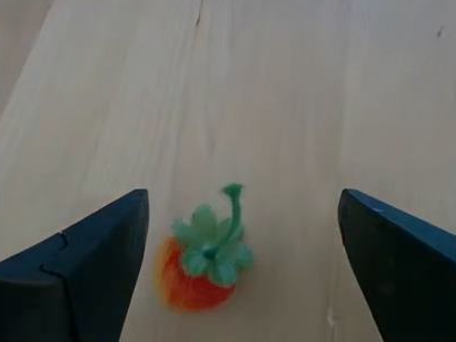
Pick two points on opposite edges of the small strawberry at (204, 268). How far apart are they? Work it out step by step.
True span ≈ 3.2 cm
Endpoints: (195, 211), (211, 308)
Span in pixels = √((211 − 195)² + (308 − 211)²) = 98 px
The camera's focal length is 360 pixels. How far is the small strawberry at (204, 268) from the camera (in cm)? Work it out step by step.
Distance = focal length × true span / span in pixels = 360 × 3.2 / 98 = 11.8 cm
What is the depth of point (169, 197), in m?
0.133
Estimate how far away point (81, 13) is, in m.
0.170
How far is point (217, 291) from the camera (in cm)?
11.1
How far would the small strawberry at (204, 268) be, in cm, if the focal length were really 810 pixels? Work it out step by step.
Distance = focal length × true span / span in pixels = 810 × 3.2 / 98 = 26.4 cm
